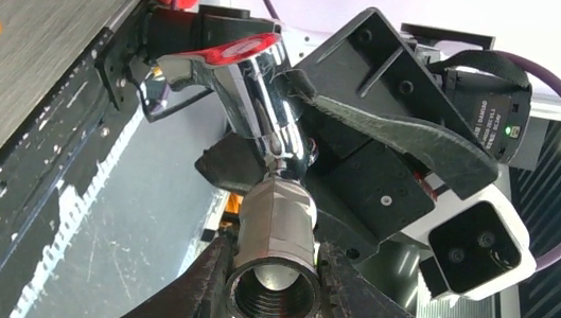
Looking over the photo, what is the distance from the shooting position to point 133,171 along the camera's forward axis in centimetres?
56.5

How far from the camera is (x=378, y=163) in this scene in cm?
23.6

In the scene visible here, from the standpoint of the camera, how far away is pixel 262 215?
135mm

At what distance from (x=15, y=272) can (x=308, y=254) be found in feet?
1.144

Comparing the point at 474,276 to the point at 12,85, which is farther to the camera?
the point at 12,85

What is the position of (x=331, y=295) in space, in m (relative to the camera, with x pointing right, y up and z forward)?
(0.011, -0.028, 0.094)

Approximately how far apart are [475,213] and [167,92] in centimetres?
46.6

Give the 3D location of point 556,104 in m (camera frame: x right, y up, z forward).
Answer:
(0.487, 0.095, 0.816)

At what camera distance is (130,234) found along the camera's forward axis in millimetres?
586

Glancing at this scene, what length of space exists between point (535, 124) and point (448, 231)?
89.4 centimetres

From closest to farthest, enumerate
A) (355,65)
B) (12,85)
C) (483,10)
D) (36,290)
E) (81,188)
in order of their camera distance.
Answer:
1. (355,65)
2. (12,85)
3. (36,290)
4. (81,188)
5. (483,10)

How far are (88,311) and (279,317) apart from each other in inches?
17.90

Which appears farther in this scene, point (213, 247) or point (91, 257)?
point (91, 257)

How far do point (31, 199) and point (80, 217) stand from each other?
3.10 inches

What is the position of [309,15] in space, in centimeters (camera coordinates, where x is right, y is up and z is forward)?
(4.9, 24.6, 81.2)

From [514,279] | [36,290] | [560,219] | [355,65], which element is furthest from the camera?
[560,219]

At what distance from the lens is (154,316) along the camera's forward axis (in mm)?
80

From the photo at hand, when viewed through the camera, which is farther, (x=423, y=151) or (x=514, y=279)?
(x=514, y=279)

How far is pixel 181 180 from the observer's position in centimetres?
74.0

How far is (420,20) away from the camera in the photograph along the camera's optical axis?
30.48 inches

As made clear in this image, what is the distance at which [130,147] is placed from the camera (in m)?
0.552

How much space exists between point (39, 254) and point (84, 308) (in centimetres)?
12.2

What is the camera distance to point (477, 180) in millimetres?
215
